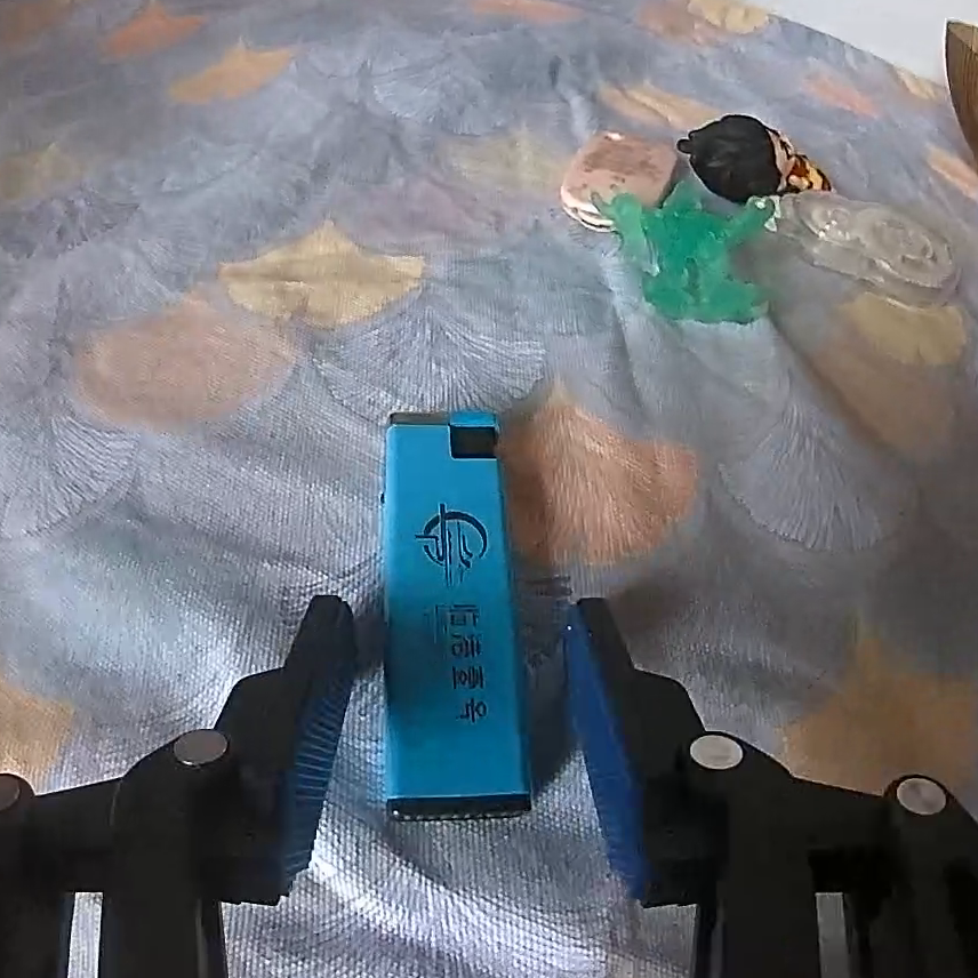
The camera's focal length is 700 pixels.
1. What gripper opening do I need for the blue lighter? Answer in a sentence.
I'd put it at 2.2 centimetres.
